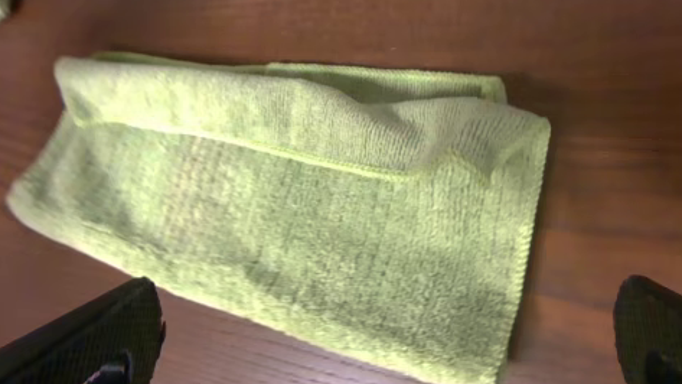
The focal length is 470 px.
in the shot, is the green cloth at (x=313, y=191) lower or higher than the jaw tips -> Higher.
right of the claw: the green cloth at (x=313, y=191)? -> No.
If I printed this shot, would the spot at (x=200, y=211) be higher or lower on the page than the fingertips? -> Higher.
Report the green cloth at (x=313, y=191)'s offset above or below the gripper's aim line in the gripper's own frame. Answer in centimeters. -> Down by 4.9 centimeters.
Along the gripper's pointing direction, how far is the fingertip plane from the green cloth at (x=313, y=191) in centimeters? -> 13.3 centimeters.
